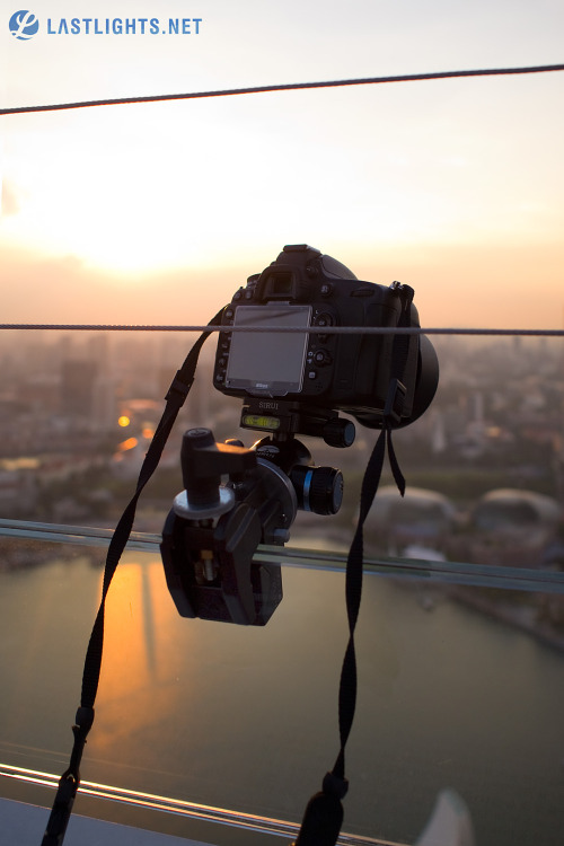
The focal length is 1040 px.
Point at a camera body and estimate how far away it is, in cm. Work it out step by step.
Pixel: (319, 351)
Endpoints: (222, 324), (419, 355)
Size in the image = √((419 - 222)² + (355 - 324)²) = 199 px
True size ≈ 13.3 cm
Depth = focal length × true size / size in the image = 1040 × 13.3 / 199 = 69.5 cm
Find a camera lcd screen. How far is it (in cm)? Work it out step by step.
Pixel: (269, 350)
Endpoints: (254, 394), (284, 305)
Size in the image = √((284 - 254)² + (394 - 305)²) = 94 px
True size ≈ 6.3 cm
Depth = focal length × true size / size in the image = 1040 × 6.3 / 94 = 69.7 cm
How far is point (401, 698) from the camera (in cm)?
70.5
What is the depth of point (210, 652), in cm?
78.6
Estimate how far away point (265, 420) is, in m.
0.716
